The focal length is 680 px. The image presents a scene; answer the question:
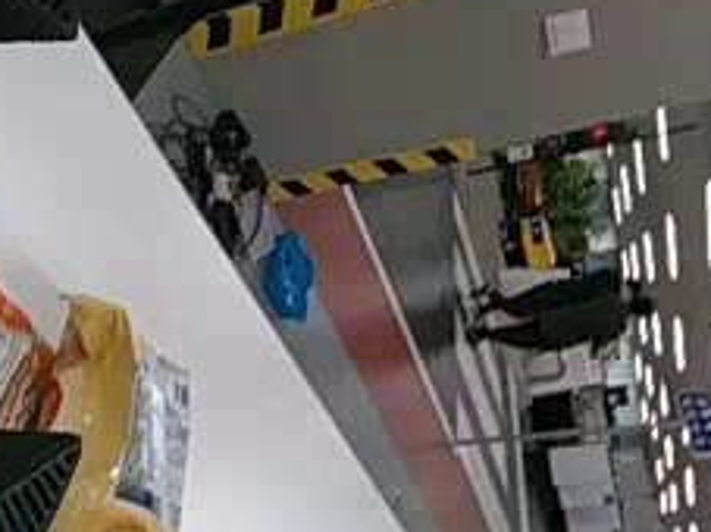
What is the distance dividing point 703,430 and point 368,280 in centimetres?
223.1

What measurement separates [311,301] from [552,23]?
1440 mm

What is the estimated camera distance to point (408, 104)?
7.369 feet

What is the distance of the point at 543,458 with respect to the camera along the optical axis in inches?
367.98

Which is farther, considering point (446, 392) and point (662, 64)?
point (446, 392)

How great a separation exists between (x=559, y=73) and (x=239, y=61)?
3.395ft

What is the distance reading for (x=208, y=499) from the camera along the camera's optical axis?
59.0 centimetres

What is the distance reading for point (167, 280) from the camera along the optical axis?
58.1 cm

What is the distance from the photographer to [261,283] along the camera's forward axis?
233.1 cm

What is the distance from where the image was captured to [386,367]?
4079 millimetres

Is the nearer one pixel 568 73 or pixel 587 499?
pixel 568 73

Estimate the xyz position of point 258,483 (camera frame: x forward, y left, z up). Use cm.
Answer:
(68.4, 9.7, -21.6)

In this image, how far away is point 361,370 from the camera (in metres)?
3.81

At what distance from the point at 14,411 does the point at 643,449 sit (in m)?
12.34

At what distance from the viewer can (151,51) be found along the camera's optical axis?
6.512 ft

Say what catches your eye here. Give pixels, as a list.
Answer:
- yellow bag (101,402)

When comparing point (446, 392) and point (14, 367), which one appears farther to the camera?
point (446, 392)

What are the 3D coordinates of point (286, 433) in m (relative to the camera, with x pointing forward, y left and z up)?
(0.758, 0.077, -0.184)
